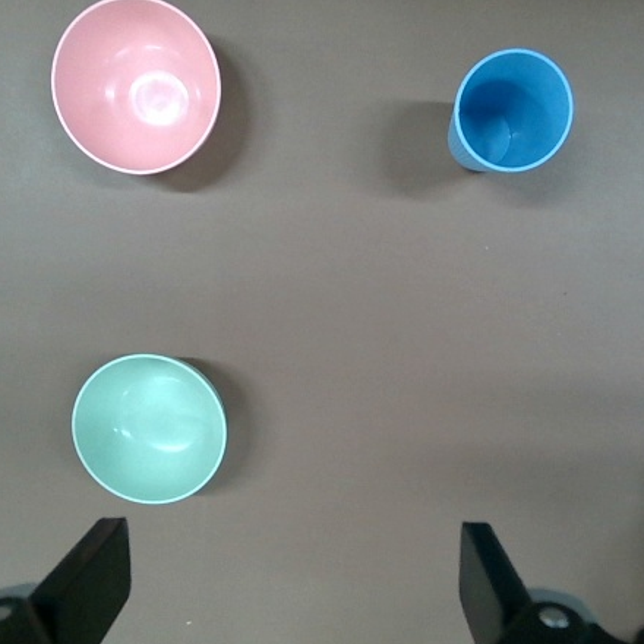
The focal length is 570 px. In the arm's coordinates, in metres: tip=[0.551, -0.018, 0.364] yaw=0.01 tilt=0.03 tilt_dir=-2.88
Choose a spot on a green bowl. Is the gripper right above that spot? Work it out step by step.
Green bowl: at (150, 420)
Spot straight below the gripper: (332, 344)
Offset right in the image ≈ -0.174 m
Offset up in the image ≈ -0.070 m
Image right, in the arm's axes = (cos(yaw), sin(yaw)) = (cos(0.01), sin(0.01)) = (1.000, 0.010)
Image up, in the arm's axes = (-sin(yaw), cos(yaw)) = (-0.010, 1.000)
Move = offset right · image right + offset up · image up = -0.174 · (1.000, 0.010) + (-0.070) · (-0.010, 1.000) = (-0.173, -0.072) m
New position = tip + move = (0.551, -0.018) + (-0.173, -0.072) = (0.378, -0.090) m
Distance to move = √((-0.173)² + (-0.072)²) = 0.187 m
Lined up (within 0.02 m)? 0.187 ≥ 0.02, so no
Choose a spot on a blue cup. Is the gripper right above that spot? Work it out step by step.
Blue cup: at (514, 106)
Spot straight below the gripper: (332, 344)
Offset right in the image ≈ 0.154 m
Offset up in the image ≈ 0.200 m
Image right, in the arm's axes = (cos(yaw), sin(yaw)) = (cos(0.01), sin(0.01)) = (1.000, 0.010)
Image up, in the arm's axes = (-sin(yaw), cos(yaw)) = (-0.010, 1.000)
Move = offset right · image right + offset up · image up = 0.154 · (1.000, 0.010) + 0.200 · (-0.010, 1.000) = (0.152, 0.202) m
New position = tip + move = (0.551, -0.018) + (0.152, 0.202) = (0.703, 0.184) m
Distance to move = √(0.152² + 0.202²) = 0.253 m
Lined up (within 0.02 m)? 0.253 ≥ 0.02, so no
